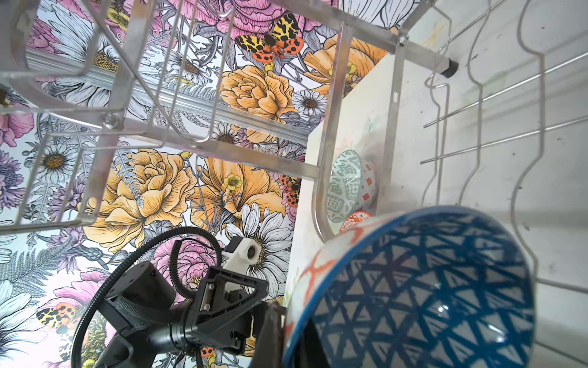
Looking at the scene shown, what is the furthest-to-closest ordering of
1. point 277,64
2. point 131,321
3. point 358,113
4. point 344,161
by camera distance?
1. point 277,64
2. point 358,113
3. point 344,161
4. point 131,321

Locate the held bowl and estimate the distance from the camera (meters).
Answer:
(413, 287), 0.118 meters

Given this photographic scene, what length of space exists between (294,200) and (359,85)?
0.459m

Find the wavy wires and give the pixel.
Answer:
[480,123]

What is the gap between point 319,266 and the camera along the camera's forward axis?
72 millimetres

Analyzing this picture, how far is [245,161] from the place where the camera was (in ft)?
0.605

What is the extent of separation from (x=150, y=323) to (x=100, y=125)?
221 millimetres

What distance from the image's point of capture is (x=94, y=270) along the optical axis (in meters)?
0.640

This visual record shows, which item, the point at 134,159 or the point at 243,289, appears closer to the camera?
the point at 243,289

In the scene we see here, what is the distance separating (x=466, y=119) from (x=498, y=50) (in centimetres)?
6.3

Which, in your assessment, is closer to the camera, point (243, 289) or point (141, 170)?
point (243, 289)

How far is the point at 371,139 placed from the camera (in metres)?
0.389

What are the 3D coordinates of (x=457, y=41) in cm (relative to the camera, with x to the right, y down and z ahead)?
(20.8, -17.6, 25.3)

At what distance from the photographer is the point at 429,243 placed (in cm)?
10.7

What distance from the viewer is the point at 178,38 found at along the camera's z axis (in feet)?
1.598

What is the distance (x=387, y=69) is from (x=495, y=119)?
0.240 meters

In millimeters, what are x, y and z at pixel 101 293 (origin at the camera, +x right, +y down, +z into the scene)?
(-219, 107, 241)

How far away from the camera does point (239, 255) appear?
0.318 m

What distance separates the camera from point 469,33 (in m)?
0.240
